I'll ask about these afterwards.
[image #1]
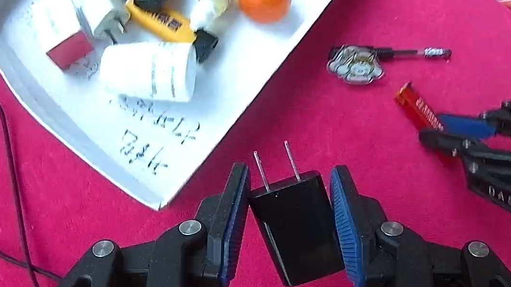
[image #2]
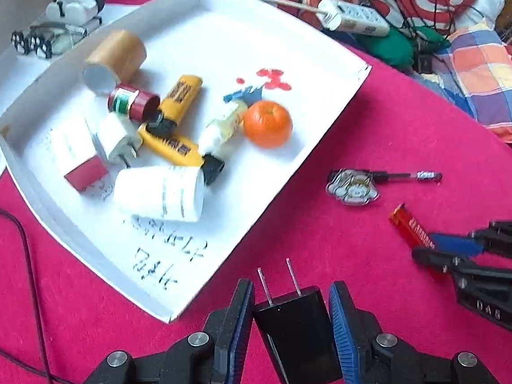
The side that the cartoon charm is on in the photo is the right.
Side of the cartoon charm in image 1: right.
